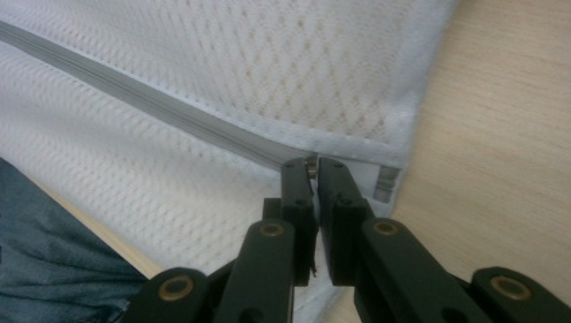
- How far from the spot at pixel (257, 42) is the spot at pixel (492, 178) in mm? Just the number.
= 115
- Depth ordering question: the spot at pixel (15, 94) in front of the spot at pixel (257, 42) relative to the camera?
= No
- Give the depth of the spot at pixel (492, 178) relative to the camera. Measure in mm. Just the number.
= 110
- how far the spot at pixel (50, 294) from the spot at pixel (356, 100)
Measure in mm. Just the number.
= 307
